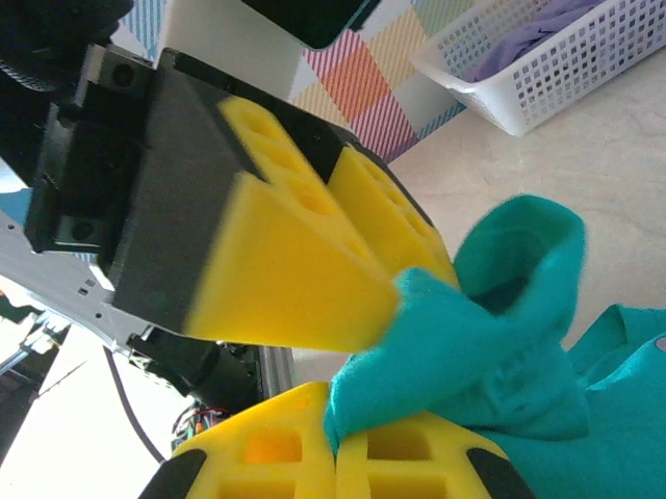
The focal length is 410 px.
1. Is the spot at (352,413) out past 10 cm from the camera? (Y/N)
N.
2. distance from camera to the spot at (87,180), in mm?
105 mm.
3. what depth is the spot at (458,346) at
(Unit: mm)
75 mm.
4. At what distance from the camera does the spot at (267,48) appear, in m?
0.132 m.
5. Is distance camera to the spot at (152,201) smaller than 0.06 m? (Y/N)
N.
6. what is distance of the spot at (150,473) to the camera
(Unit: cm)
49.2 cm.
